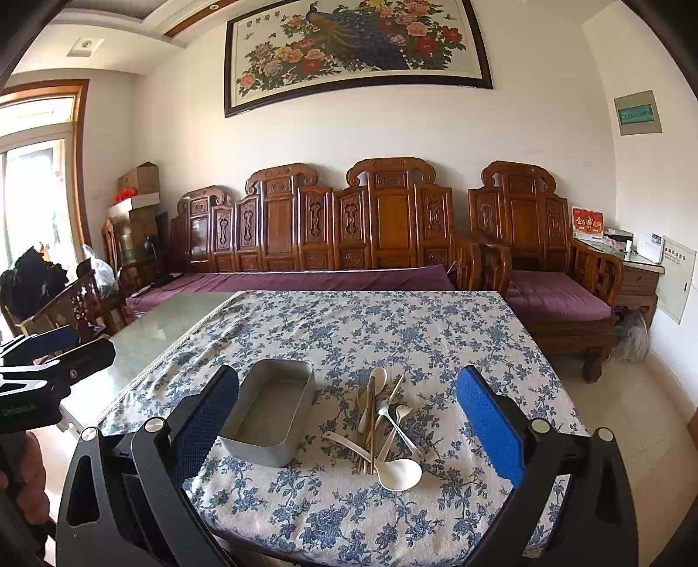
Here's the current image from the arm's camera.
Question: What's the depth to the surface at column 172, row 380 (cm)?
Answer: Approx. 51.9 centimetres.

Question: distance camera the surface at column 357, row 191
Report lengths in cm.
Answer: Approx. 150.7 centimetres.

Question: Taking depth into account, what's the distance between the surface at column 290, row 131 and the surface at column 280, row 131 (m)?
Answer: Approx. 0.070 metres.

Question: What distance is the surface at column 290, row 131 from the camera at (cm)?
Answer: Approx. 148.9 centimetres.

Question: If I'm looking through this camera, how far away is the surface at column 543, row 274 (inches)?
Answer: Approx. 47.8 inches.

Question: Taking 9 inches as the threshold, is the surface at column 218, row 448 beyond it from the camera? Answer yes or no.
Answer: Yes.

